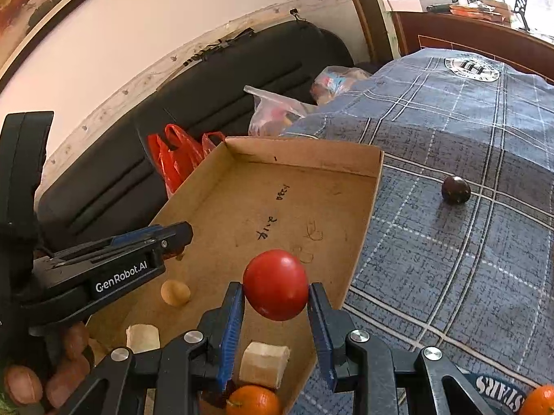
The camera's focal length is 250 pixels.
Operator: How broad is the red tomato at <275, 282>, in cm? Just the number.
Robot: 2.9
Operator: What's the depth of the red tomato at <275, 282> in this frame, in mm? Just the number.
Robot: 105
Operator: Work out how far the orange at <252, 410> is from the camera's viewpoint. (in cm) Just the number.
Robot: 11.7
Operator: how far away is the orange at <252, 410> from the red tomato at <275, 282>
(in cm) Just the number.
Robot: 8.7
